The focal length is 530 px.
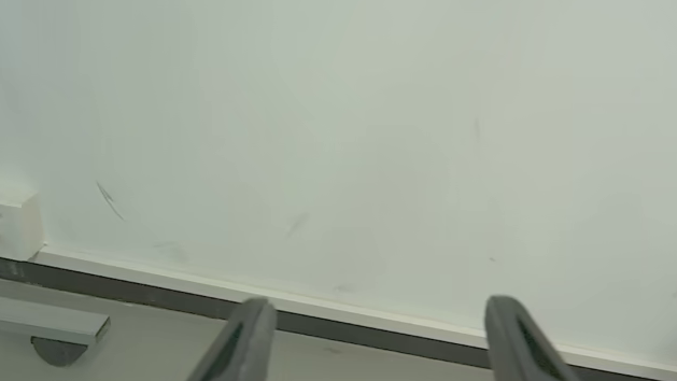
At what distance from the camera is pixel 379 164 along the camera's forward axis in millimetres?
675

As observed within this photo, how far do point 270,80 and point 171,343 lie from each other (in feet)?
1.292

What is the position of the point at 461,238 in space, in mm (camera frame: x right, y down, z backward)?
(167, 65, -704)

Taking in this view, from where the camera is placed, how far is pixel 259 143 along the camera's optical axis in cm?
68.2

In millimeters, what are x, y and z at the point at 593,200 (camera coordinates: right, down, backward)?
(329, 12, -662)

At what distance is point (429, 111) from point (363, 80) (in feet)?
0.285

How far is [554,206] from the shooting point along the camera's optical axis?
672mm

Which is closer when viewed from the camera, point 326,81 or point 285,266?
point 326,81

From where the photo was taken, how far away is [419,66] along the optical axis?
2.046ft

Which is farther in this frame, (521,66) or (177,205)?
(177,205)

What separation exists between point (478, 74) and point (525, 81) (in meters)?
0.055

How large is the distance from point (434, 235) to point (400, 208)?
0.061 metres

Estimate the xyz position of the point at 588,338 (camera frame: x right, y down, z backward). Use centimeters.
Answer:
(37.9, 22.2, -75.0)

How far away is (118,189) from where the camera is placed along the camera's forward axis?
729 millimetres

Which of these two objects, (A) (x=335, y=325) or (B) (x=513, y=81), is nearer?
(B) (x=513, y=81)

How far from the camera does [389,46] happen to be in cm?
61.9

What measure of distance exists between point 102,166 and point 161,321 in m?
0.239

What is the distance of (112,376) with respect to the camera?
674 mm

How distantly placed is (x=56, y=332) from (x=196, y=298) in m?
0.199

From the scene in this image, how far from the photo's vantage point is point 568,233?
26.96 inches

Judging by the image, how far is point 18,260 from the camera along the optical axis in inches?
29.74
